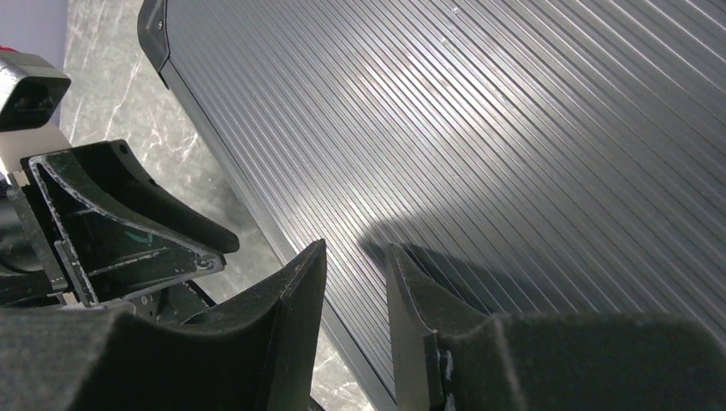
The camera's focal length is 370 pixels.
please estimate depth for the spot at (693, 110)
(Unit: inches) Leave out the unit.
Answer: 3.9
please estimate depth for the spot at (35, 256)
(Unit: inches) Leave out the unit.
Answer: 9.3
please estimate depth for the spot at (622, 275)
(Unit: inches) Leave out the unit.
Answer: 4.3
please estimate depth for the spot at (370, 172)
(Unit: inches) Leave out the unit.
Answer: 6.1
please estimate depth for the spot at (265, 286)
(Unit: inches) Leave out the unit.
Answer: 3.8
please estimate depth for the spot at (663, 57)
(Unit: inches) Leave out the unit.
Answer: 4.0
